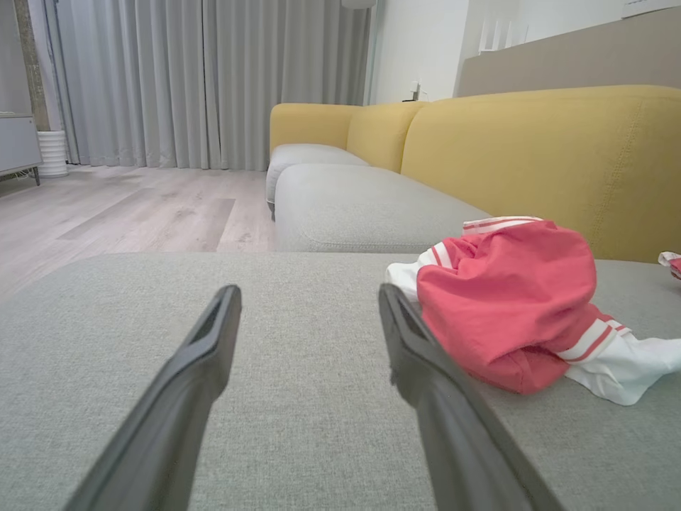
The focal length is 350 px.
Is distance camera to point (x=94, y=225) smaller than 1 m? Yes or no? No.
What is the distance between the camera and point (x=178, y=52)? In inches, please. About 126.8 in.
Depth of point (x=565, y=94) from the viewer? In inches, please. About 34.3 in.
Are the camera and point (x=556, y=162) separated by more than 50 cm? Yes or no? Yes.
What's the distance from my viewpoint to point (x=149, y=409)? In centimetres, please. About 6.0 cm.
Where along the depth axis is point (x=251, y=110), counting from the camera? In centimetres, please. About 355.0 cm.
